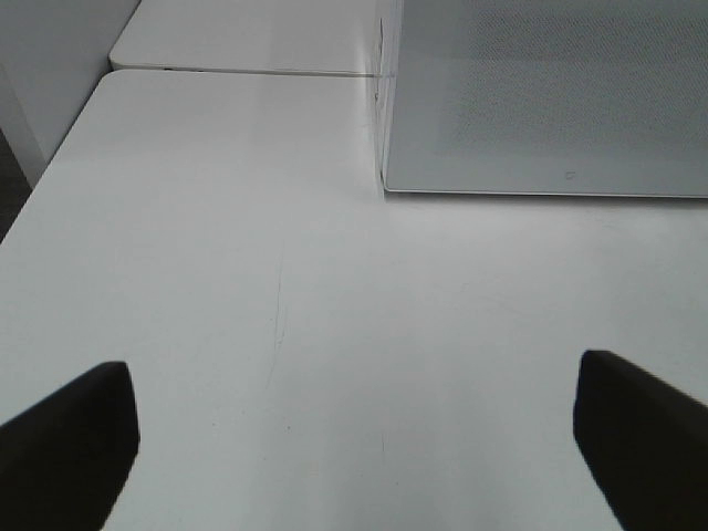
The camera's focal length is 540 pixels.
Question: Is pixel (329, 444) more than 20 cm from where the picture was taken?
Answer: yes

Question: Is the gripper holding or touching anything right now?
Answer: No, it looks empty

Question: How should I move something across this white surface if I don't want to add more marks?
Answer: Lift it instead of dragging it

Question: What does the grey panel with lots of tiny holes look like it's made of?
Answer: Perforated sheet metal

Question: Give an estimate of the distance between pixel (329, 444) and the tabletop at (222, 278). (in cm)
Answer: 17

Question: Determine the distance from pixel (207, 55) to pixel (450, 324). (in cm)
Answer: 49

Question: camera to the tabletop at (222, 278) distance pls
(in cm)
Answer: 47

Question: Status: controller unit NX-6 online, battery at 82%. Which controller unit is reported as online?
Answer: NX-6

